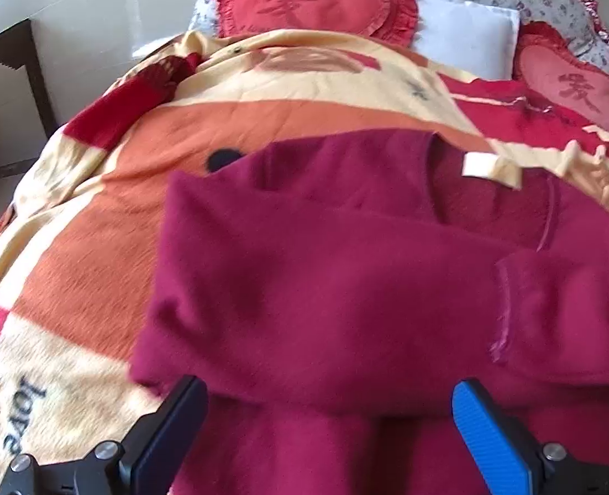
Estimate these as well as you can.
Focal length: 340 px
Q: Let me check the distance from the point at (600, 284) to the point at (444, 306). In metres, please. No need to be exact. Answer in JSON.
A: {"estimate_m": 0.13}
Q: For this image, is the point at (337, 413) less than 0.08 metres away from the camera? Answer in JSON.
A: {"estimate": false}
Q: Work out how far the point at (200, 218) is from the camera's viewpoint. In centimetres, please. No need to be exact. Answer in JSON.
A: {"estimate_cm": 20}
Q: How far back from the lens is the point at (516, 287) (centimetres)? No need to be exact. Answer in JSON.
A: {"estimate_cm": 18}
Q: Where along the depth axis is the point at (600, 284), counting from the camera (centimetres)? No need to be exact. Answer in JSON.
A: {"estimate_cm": 17}
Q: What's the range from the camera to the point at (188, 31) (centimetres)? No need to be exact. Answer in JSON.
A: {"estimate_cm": 41}
